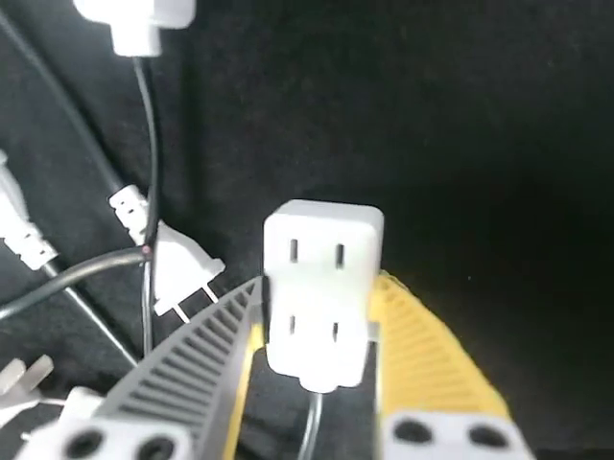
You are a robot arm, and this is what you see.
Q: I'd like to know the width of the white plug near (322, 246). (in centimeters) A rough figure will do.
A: I'd estimate 3 centimeters.
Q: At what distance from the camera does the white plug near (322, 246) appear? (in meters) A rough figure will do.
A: Close to 0.12 meters.
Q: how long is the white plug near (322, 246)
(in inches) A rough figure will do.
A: 2 inches end to end.
